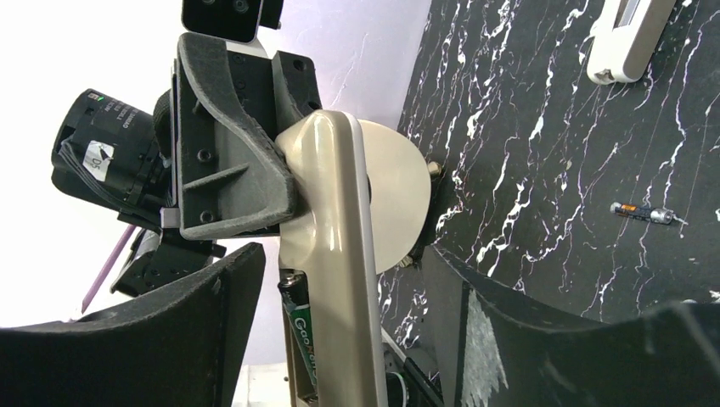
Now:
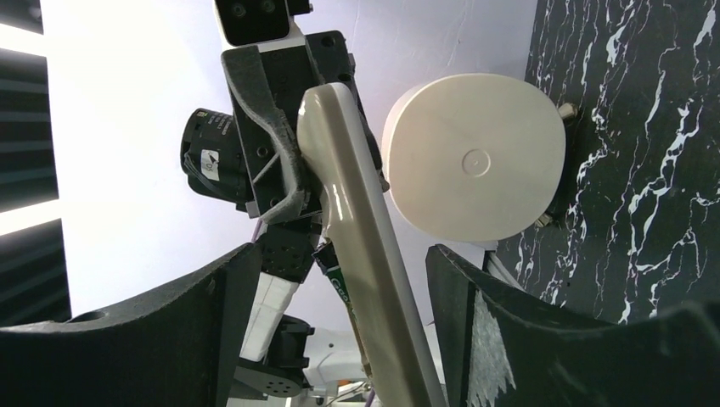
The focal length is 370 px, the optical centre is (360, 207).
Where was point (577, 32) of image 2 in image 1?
[445, 105]
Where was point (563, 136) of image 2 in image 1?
[429, 188]
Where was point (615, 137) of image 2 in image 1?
[469, 198]
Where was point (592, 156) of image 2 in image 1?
[450, 210]
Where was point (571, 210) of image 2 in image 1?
[430, 254]
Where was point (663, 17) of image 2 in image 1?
[509, 112]
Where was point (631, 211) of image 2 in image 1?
[478, 260]
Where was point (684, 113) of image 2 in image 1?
[521, 188]
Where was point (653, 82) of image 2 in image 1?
[500, 160]
